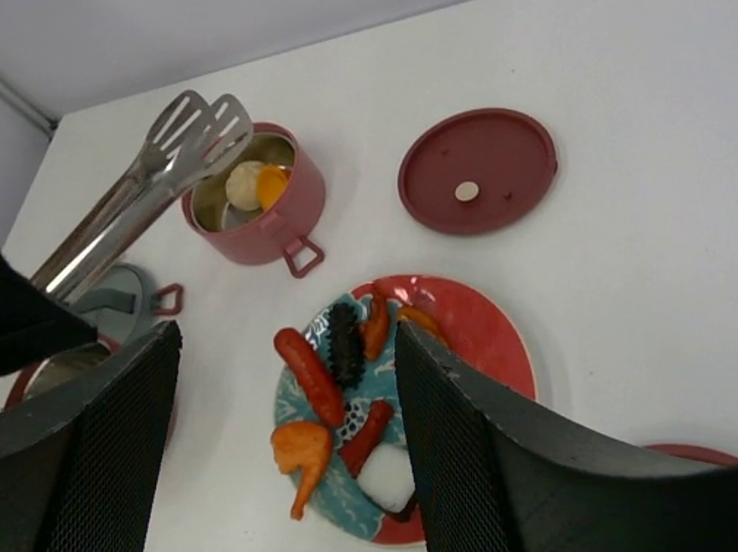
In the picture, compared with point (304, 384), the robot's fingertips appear higher.
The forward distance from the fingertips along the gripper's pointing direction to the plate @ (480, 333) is 157 millimeters.
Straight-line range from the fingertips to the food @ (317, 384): 334 millimeters.
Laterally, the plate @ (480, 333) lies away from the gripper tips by 148 millimeters to the right.
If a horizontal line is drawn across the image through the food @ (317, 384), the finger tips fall above it.
